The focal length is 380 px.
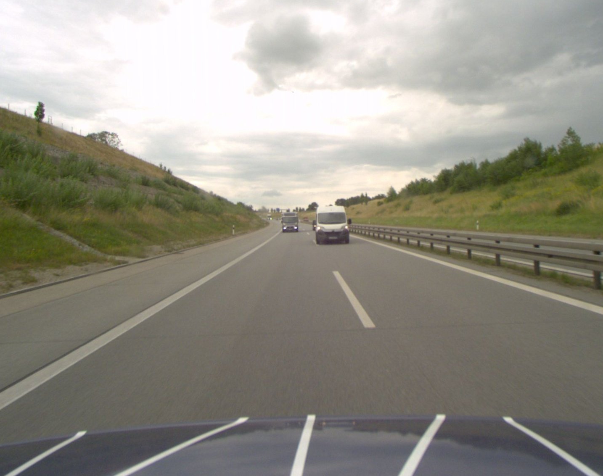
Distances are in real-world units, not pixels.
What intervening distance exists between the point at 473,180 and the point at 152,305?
73.6 meters

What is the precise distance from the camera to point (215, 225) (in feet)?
141

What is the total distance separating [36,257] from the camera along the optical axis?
1304 cm

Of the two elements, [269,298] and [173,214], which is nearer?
[269,298]

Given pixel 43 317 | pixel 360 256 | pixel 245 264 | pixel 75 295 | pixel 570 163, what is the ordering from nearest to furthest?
pixel 43 317 → pixel 75 295 → pixel 245 264 → pixel 360 256 → pixel 570 163

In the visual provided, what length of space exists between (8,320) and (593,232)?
3273cm

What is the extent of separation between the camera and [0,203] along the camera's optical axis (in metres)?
16.6

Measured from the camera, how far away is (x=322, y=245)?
920 inches

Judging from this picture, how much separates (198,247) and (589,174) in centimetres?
4069

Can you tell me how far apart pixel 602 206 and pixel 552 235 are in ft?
15.8

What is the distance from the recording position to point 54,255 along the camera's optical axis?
1377 cm

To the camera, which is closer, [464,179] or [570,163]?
[570,163]

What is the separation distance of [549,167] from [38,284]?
6625 cm

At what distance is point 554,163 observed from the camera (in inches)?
2102

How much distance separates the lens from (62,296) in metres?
9.55

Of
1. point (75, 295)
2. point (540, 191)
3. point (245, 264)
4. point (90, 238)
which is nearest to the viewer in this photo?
point (75, 295)

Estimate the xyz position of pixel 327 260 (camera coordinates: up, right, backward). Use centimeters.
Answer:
(-88, 105, -1508)

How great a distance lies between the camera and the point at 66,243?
15.4 meters

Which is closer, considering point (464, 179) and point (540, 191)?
point (540, 191)

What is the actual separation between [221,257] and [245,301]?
34.3 ft

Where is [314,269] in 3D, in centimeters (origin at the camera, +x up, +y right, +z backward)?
(-102, 46, -1289)

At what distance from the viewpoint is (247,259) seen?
56.7 ft

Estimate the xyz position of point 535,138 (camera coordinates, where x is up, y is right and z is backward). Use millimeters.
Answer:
(16264, 38170, -60594)
